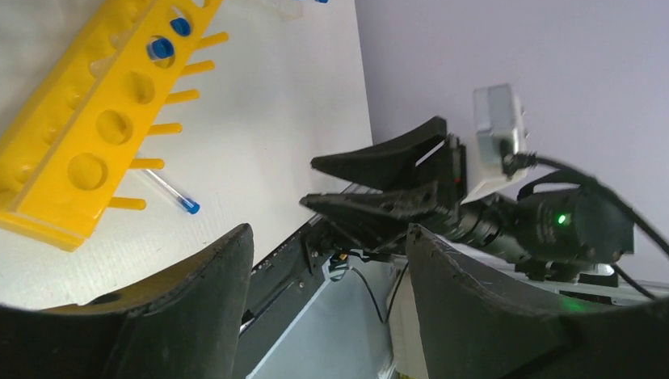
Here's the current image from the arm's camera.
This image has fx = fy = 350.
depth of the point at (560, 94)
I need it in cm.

Estimated at 66.5cm.

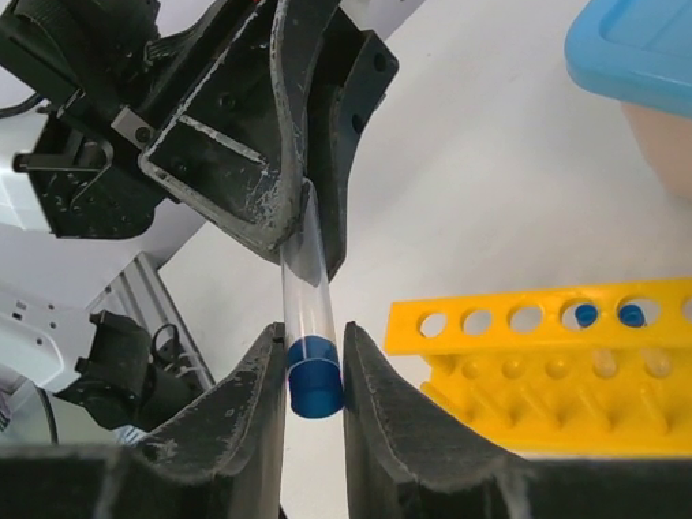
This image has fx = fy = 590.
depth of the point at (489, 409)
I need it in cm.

Estimated at 42.5cm.

